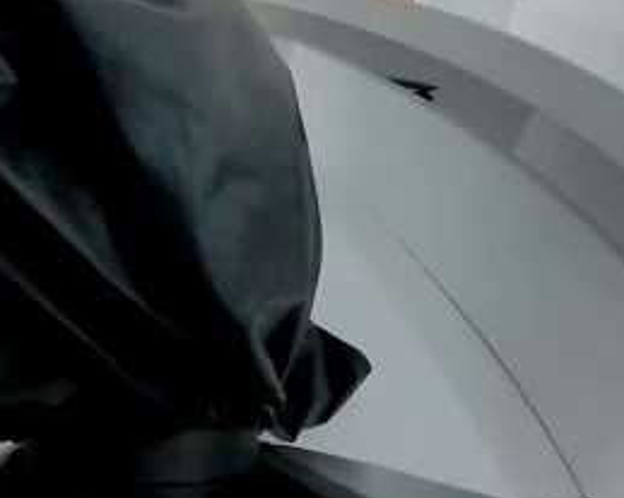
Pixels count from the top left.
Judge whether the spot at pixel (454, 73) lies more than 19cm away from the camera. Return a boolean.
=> False
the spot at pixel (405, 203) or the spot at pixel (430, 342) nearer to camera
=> spot at pixel (430, 342)
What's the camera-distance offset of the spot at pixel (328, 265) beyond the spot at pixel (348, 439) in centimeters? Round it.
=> 8
